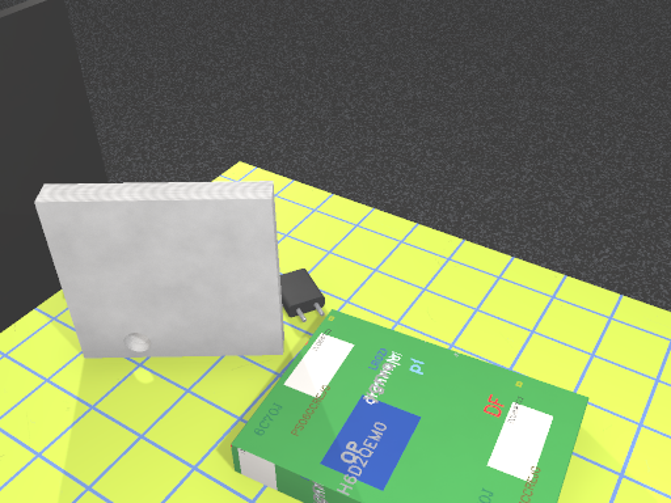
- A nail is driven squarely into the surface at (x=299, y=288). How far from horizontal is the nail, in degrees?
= 90
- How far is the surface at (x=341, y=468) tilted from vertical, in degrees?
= 90
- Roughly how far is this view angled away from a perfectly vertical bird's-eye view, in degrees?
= 52
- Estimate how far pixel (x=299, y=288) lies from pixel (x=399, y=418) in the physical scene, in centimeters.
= 20
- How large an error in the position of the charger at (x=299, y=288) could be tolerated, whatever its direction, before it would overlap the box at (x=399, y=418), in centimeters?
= 2
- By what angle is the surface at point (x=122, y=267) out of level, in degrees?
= 90
